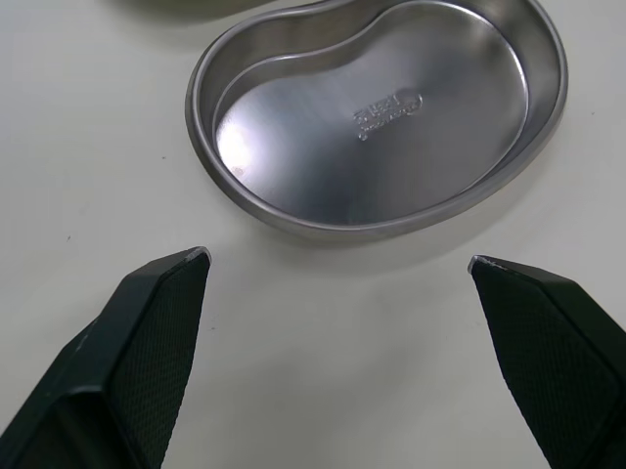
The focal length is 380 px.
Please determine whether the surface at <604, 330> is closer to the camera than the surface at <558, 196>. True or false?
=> True
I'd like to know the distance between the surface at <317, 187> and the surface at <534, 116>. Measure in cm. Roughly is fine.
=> 11
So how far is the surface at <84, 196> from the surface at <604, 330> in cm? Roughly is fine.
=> 17
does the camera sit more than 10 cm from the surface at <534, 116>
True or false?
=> True
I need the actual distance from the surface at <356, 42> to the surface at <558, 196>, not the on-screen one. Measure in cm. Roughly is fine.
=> 12
